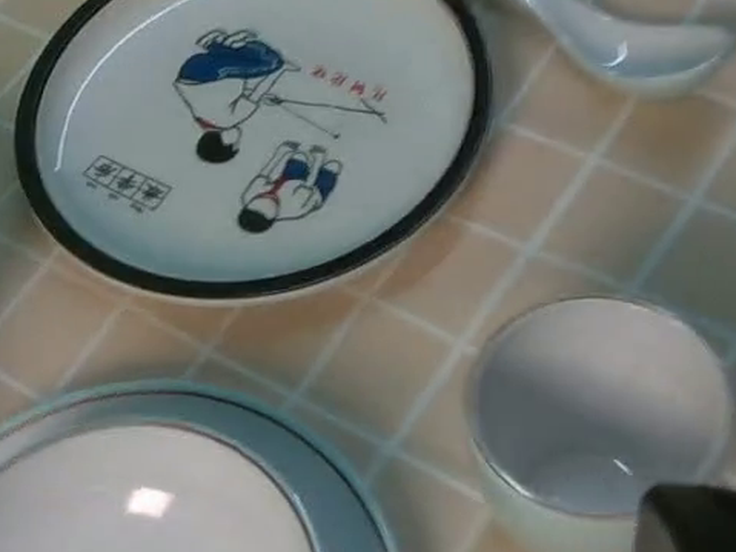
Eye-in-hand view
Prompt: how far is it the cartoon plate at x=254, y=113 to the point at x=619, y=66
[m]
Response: 0.144 m

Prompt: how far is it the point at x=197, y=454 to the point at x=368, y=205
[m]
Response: 0.139 m

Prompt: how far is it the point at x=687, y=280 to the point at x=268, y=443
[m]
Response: 0.161 m

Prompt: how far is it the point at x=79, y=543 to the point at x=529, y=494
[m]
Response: 0.145 m

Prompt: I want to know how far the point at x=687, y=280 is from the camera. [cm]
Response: 50.6 cm

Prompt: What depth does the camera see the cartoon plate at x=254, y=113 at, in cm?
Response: 55.9 cm

